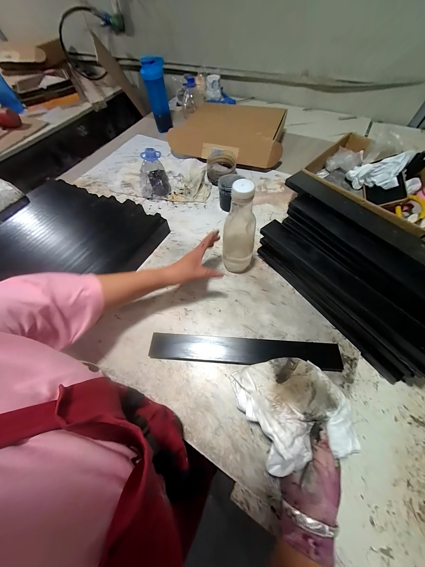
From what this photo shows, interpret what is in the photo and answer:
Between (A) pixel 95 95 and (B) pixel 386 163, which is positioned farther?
(A) pixel 95 95

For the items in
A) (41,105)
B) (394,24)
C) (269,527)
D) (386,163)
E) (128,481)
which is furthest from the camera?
(41,105)

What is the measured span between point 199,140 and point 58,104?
1243 millimetres

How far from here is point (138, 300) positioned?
0.482 m

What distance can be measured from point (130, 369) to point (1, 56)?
2.723 metres

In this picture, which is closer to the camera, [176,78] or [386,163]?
[386,163]

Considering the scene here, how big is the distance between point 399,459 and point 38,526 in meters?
0.501

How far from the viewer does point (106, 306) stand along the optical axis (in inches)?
13.75

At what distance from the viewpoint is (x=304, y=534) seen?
0.224m

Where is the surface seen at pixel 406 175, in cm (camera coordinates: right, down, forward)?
(50.4, -28.0, 49.2)

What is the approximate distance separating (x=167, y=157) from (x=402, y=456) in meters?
1.098

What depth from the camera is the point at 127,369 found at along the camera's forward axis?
40.5 centimetres

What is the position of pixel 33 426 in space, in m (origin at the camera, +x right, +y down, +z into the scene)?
(-0.148, 0.117, 0.156)

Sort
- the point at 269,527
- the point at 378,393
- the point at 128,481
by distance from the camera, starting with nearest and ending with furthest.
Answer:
the point at 128,481, the point at 269,527, the point at 378,393

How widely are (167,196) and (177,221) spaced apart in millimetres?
130

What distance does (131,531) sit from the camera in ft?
0.506

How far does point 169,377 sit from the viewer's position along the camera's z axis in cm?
39.0

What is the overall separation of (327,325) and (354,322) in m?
0.054

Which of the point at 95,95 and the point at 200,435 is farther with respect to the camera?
the point at 95,95

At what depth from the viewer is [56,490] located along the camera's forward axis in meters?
0.141

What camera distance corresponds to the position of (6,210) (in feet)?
2.056

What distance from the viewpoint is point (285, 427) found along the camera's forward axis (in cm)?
26.8

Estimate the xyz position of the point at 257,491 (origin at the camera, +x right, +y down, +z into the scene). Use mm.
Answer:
(73, 337, 307)
